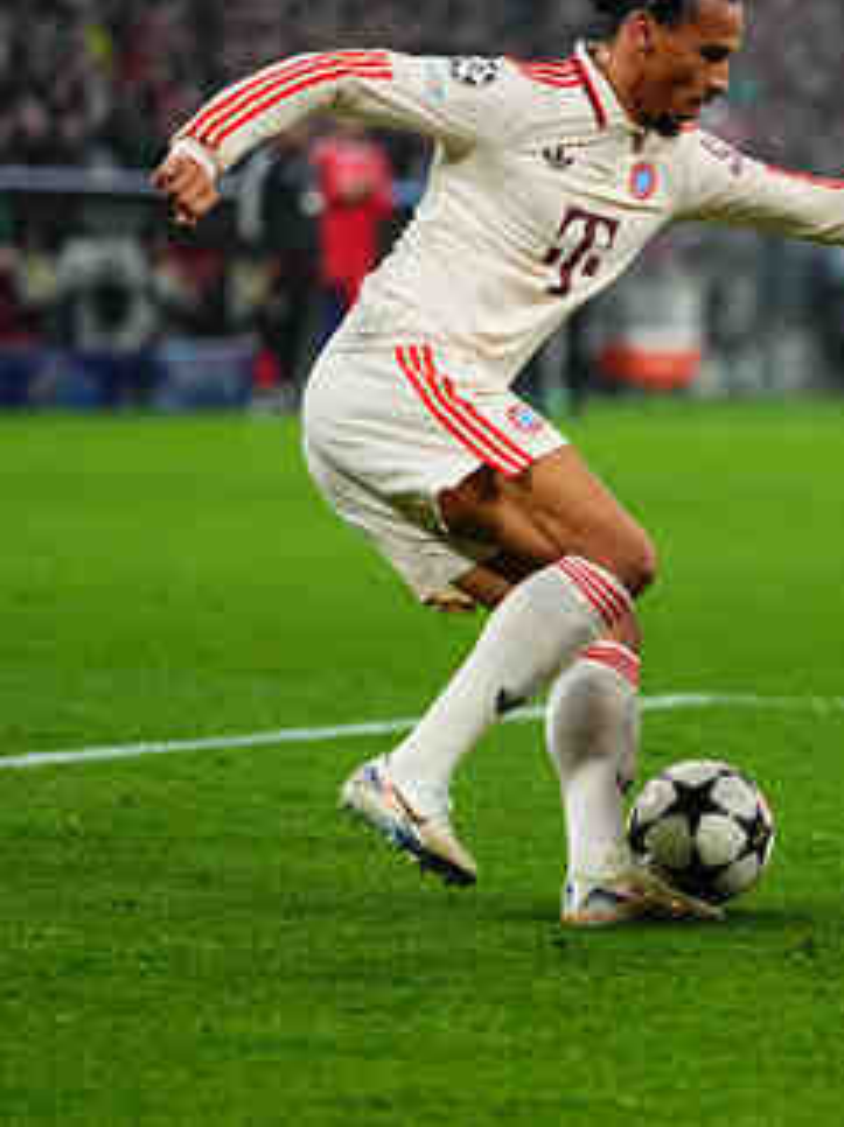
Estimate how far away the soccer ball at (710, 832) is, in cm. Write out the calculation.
Endpoints: (625, 832), (777, 832)
Physical size ≈ 27.9 cm
Size in pixels = 777 - 625 = 152 px
Focal length ≈ 6330 px
Depth = focal length × physical size / size in pixels = 6330 × 27.9 / 152 = 1161.9 cm
